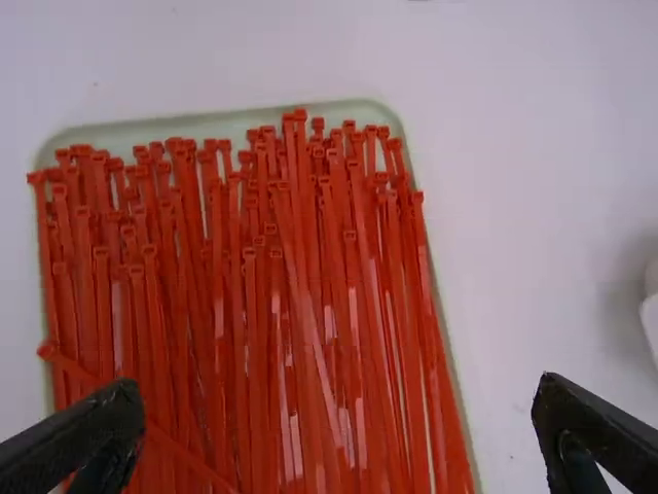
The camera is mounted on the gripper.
1. Give me the direct distance from the spot at 190,125 to the spot at 317,238.
[A] 7.5 centimeters
[B] 12.5 centimeters
[B] 12.5 centimeters
2. please estimate depth for the spot at 317,238
[A] 14.3 centimeters
[B] 20.3 centimeters
[C] 28.8 centimeters
[D] 10.1 centimeters
[C] 28.8 centimeters
3. Tell me whether the spot at 614,60 is closer to the camera than the spot at 361,251.
[A] No
[B] Yes
[A] No
4. How far do you reckon the spot at 614,60 is from the spot at 97,473?
[A] 24.7 centimeters
[B] 46.6 centimeters
[B] 46.6 centimeters
5. depth from camera for the spot at 144,349
[A] 64.0 centimeters
[B] 40.3 centimeters
[C] 25.4 centimeters
[D] 101.5 centimeters
[C] 25.4 centimeters
6. The spot at 190,125 is how far from the camera?
[A] 71.6 centimeters
[B] 29.3 centimeters
[C] 111.8 centimeters
[D] 45.8 centimeters
[B] 29.3 centimeters
7. Which is at less depth: the spot at 97,473 or the spot at 191,452?
[A] the spot at 97,473
[B] the spot at 191,452
[A] the spot at 97,473
8. How far do you reckon the spot at 361,251 is from the spot at 144,349?
[A] 15.7 centimeters
[B] 7.9 centimeters
[A] 15.7 centimeters
